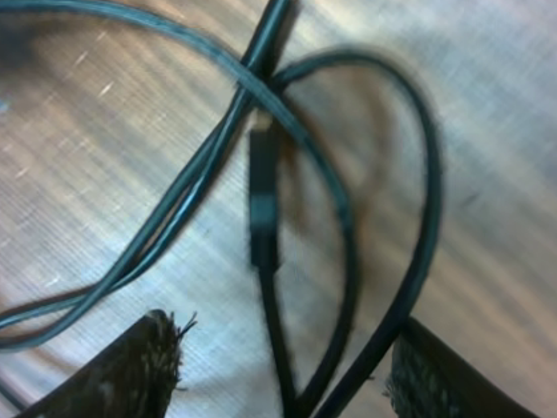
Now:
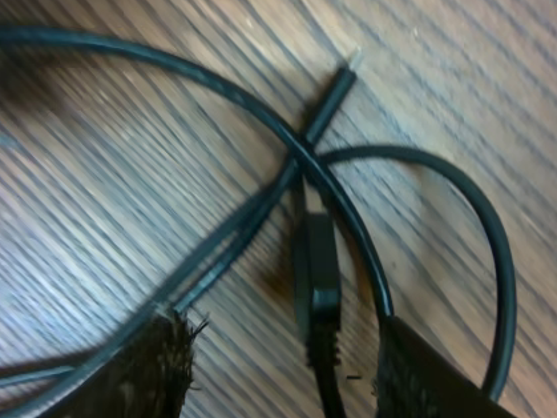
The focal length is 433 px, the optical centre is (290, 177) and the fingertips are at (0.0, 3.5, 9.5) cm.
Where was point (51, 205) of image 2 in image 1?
[54, 160]
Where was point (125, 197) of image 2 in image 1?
[115, 145]
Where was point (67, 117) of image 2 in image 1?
[55, 80]
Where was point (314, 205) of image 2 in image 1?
[260, 125]
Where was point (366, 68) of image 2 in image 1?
out of view
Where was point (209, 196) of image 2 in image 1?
[182, 133]
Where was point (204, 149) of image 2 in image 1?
[173, 93]
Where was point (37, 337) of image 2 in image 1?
[59, 274]
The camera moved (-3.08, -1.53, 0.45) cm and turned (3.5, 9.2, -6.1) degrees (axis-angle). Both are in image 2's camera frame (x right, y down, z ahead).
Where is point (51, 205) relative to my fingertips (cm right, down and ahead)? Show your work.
Match in image 1: (54, 160)
Lens distortion: small
With the camera's turn undone = (54, 160) rotated by (-3.5, -9.2, 6.1) degrees = (-43, 154)
Disparity in x = -43 − 51 = -94 px
Pixels from centre = -43 − 290 = -333 px
Depth = (focal length × move right − pixels from centre × move ahead) / disparity = (433 × (-3.08) − (-333) × 0.45) / (-94) = (-1333.64 − (-149.85)) / (-94) = -1183.79 / (-94) = 12.6 cm
Right of the camera = (x − centre x) × depth / focal length = (51 − 290) × 12.6 / 433 = -7.0 cm
Down from the camera = (y − centre y) × depth / focal length = (205 − 177) × 12.6 / 433 = 0.8 cm
From the fingertips = (right, down, depth) − fingertips = (-7.0, 0.8, 12.6) − (0.0, 3.5, 9.5) = (-7.0, -2.7, 3.1) cm
If I closed now, would that point be between the fingertips? no
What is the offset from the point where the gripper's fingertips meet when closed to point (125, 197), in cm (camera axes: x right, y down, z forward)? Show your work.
Match in image 1: (115, 145)
Lens distortion: small
With the camera's turn undone = (115, 145) rotated by (-3.5, -9.2, 6.1) degrees = (32, 146)
Disparity in x = 32 − 125 = -93 px
Pixels from centre = 32 − 290 = -258 px
Depth = (focal length × move right − pixels from centre × move ahead) / disparity = (433 × (-3.08) − (-258) × 0.45) / (-93) = (-1333.64 − (-116.1)) / (-93) = -1217.54 / (-93) = 13.1 cm
Right of the camera = (x − centre x) × depth / focal length = (125 − 290) × 13.1 / 433 = -5.0 cm
Down from the camera = (y − centre y) × depth / focal length = (197 − 177) × 13.1 / 433 = 0.6 cm
From the fingertips = (right, down, depth) − fingertips = (-5.0, 0.6, 13.1) − (0.0, 3.5, 9.5) = (-5.0, -2.9, 3.6) cm
If I closed now, would that point be between the fingertips? no
